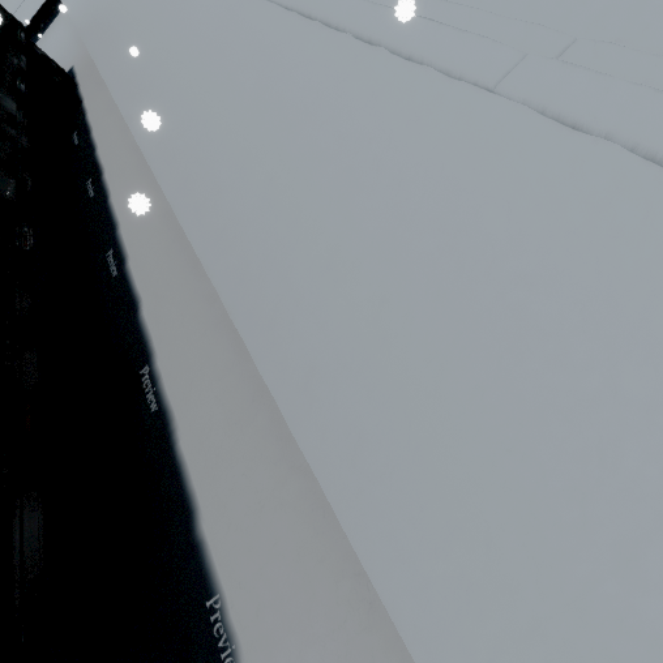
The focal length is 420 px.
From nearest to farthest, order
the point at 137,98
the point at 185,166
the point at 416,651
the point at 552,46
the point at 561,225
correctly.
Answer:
the point at 416,651
the point at 561,225
the point at 552,46
the point at 185,166
the point at 137,98

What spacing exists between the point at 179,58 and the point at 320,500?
6.69 m

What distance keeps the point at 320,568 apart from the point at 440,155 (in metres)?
2.92

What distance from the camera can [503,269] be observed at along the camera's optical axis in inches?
92.1

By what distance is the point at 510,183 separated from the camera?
2540mm

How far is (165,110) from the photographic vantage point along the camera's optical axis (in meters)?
6.05

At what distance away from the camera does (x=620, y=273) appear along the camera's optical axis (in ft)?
6.52

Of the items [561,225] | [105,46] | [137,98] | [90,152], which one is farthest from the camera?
[105,46]

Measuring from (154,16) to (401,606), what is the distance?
32.6 ft

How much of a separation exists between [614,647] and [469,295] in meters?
1.71

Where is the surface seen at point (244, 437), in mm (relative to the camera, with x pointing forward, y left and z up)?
(3490, 718, -904)

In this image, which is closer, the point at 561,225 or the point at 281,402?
the point at 561,225

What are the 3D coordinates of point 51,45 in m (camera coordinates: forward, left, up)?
(15.08, 9.28, 9.48)

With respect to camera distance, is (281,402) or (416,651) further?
(281,402)

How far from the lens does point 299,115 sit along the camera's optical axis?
415cm

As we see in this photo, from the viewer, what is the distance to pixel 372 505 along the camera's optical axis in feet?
7.16

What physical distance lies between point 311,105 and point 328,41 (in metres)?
0.84

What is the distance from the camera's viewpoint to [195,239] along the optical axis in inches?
168

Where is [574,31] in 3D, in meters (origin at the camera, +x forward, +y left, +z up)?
(3.09, -1.77, 2.16)

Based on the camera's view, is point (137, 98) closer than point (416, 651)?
No

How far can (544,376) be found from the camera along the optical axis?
198 cm

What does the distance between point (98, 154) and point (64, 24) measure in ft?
35.8

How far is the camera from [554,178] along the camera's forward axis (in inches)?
94.3
